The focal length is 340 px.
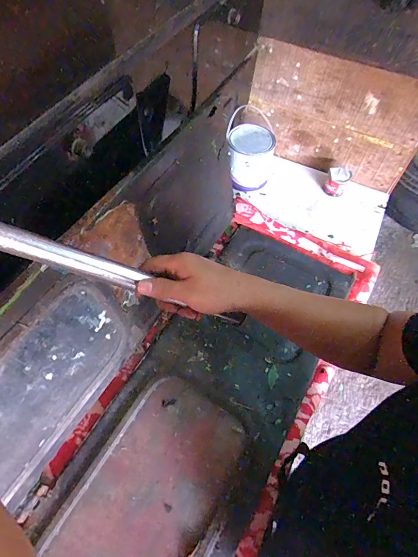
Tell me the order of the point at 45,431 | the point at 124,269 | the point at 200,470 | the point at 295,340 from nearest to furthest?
the point at 124,269 → the point at 295,340 → the point at 45,431 → the point at 200,470

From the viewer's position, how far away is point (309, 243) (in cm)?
97.2

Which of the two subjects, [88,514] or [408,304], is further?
[408,304]

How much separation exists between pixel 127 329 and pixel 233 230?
0.456m

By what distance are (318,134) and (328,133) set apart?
0.028m

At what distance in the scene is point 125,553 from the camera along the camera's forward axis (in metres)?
0.596

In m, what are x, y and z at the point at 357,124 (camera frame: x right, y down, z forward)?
(0.436, -0.453, 0.992)

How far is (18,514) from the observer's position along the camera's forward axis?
61.0 centimetres

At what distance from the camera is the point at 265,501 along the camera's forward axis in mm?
657

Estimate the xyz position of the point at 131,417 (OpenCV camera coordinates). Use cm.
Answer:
(-16.3, 29.3, 71.0)

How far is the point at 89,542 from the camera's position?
0.604 metres

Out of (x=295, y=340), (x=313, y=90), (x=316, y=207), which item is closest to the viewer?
(x=295, y=340)

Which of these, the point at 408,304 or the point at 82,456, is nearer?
the point at 82,456

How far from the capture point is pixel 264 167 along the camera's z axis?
44.63 inches

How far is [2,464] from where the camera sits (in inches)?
21.60

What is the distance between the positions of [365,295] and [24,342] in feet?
2.642

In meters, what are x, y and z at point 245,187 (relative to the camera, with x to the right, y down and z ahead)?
(0.118, -0.293, 1.087)

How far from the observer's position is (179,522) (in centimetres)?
61.7

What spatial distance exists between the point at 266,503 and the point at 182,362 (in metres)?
0.326

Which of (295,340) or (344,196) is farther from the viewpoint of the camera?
(344,196)

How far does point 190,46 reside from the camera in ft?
2.173

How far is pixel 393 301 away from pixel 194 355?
4.134 ft
